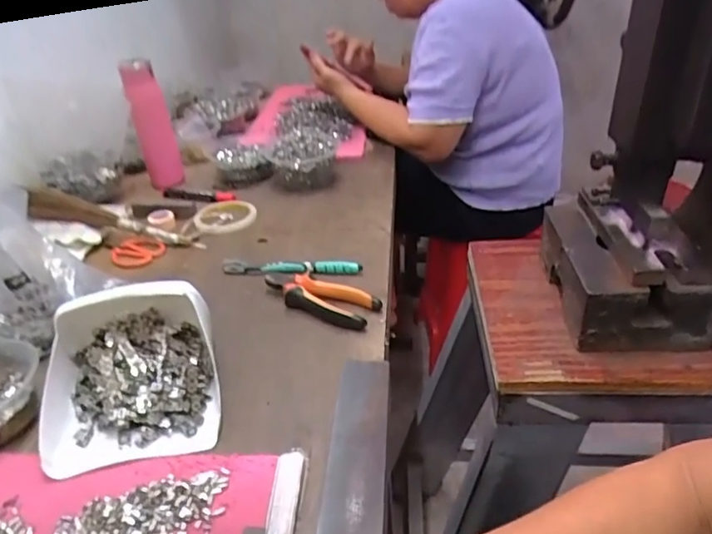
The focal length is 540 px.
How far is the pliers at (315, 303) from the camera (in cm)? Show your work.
Edge pixels: (264, 276), (379, 311)
Physical size across the view ≈ 14.5 cm
Size in the image = √((379 - 264)² + (311 - 276)²) = 120 px
Depth = focal length · physical size / size in the image = 540 · 14.5 / 120 = 65.2 cm
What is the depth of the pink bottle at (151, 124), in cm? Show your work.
Edge pixels: (135, 58), (171, 187)
Physical size across the view ≈ 23.7 cm
Size in the image = √((171 - 135)² + (187 - 58)²) = 134 px
Depth = focal length · physical size / size in the image = 540 · 23.7 / 134 = 95.5 cm
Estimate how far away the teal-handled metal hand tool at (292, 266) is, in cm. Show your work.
Edge pixels: (222, 267), (362, 267)
Physical size across the view ≈ 18.5 cm
Size in the image = 362 - 222 = 140 px
Depth = focal length · physical size / size in the image = 540 · 18.5 / 140 = 71.4 cm
